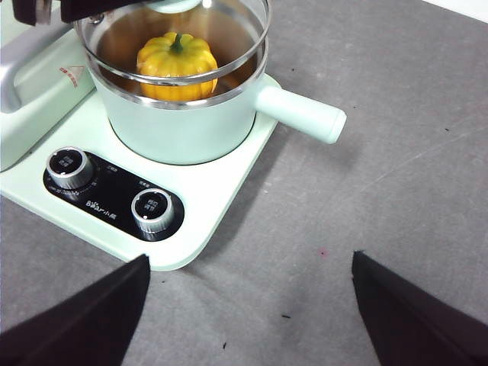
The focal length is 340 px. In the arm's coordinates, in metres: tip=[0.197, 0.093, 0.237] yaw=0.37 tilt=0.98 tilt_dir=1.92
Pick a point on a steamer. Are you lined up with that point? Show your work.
Steamer: at (182, 121)
Spot straight below the gripper: (238, 357)
Error right in the picture ≈ -0.053 m
Error up in the picture ≈ 0.151 m
Picture right, in the arm's axes = (cos(yaw), sin(yaw)) = (cos(0.37), sin(0.37)) = (0.932, 0.362)
Picture up, in the arm's axes = (-sin(yaw), cos(yaw)) = (-0.362, 0.932)
Move = error right × picture right + error up × picture up = -0.053 × (0.932, 0.362) + 0.151 × (-0.362, 0.932) = (-0.104, 0.122) m
Goal = tip + move = (0.197, 0.093) + (-0.104, 0.122) = (0.093, 0.215) m
Length of the move = √((-0.104)² + 0.122²) = 0.160 m
Lined up (within 0.02 m)? 0.160 ≥ 0.02, so no
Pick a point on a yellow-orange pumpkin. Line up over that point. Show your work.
Yellow-orange pumpkin: at (176, 63)
Spot straight below the gripper: (238, 357)
Error right in the picture ≈ -0.069 m
Error up in the picture ≈ 0.234 m
Picture right, in the arm's axes = (cos(yaw), sin(yaw)) = (cos(0.37), sin(0.37)) = (0.932, 0.362)
Picture up, in the arm's axes = (-sin(yaw), cos(yaw)) = (-0.362, 0.932)
Move = error right × picture right + error up × picture up = -0.069 × (0.932, 0.362) + 0.234 × (-0.362, 0.932) = (-0.149, 0.193) m
Goal = tip + move = (0.197, 0.093) + (-0.149, 0.193) = (0.048, 0.286) m
Length of the move = √((-0.149)² + 0.193²) = 0.244 m
Lined up to begin with (within 0.02 m)? 0.244 ≥ 0.02, so no
